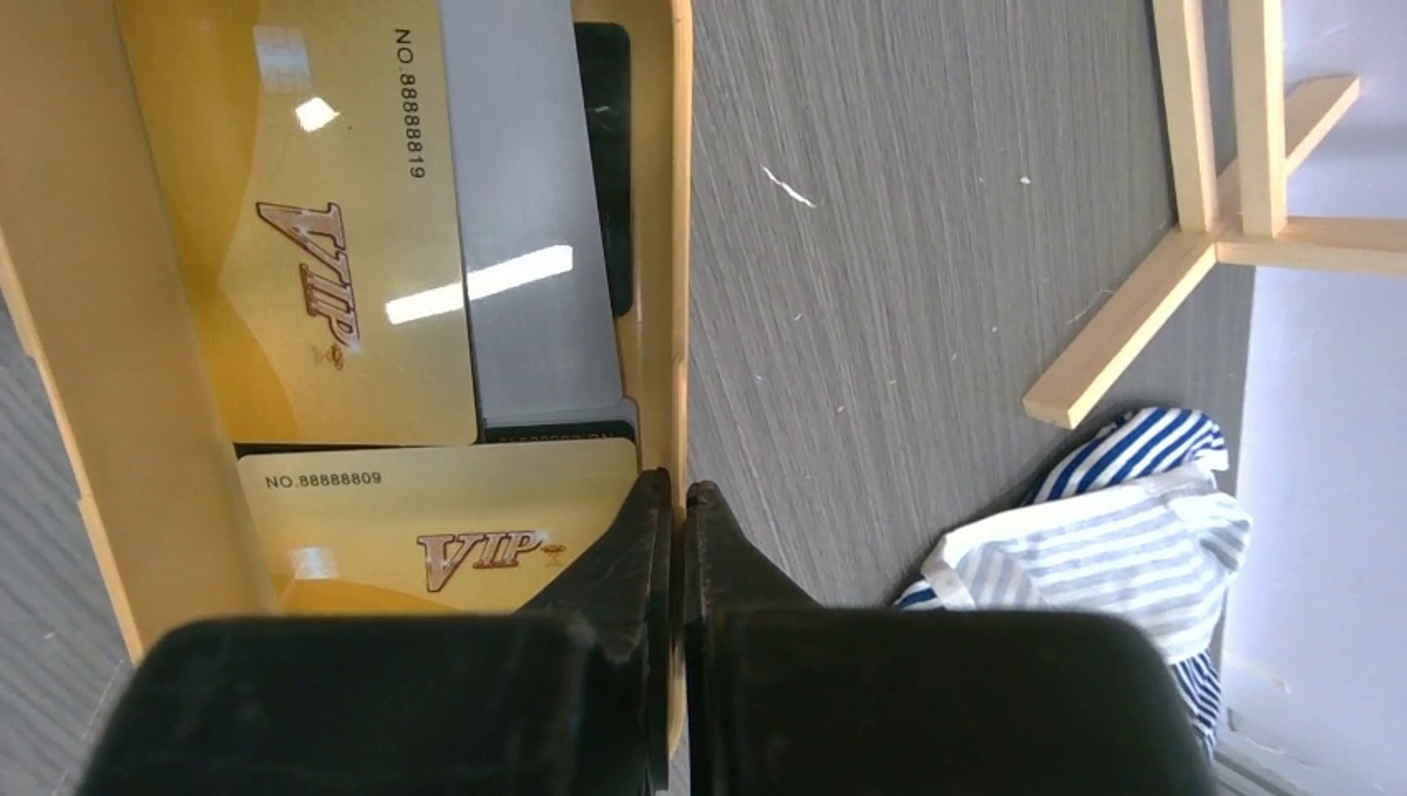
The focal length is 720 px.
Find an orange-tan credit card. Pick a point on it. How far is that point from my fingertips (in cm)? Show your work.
Where the fingertips would meet: pixel (680, 494), depth: about 14.9 cm
Orange-tan credit card: pixel (291, 87), depth: about 12.9 cm
Ahead = object depth - fingertip depth = 12.9 - 14.9 = -2.0 cm
Right of the fingertips: about -7.0 cm
Down from the fingertips: about -7.6 cm
Distance = sqrt(ahead^2 + right^2 + down^2) = sqrt((-2.0)^2 + (-7.0)^2 + (-7.6)^2) = 10.5 cm
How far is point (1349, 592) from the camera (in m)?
0.501
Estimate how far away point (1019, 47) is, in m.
0.264
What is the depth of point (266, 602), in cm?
16.0
